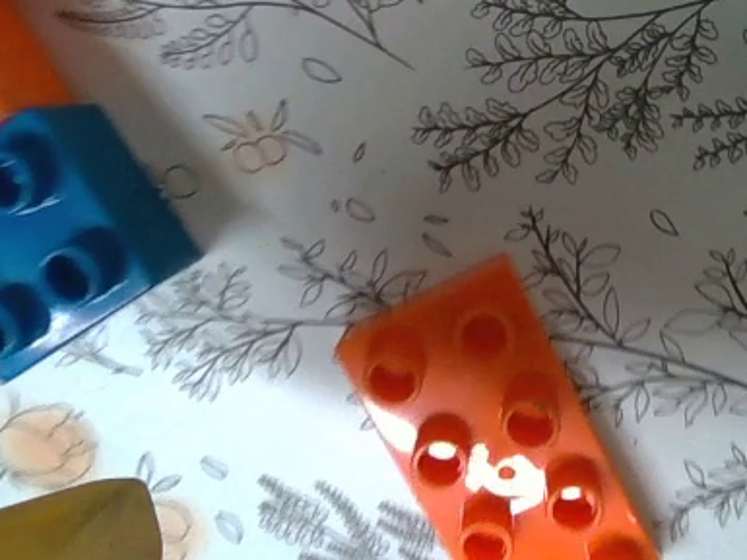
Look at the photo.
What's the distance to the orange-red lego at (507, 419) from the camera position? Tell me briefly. Roughly 119 millimeters.
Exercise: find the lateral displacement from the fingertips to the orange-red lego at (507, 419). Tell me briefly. Just about 7 millimeters to the right.
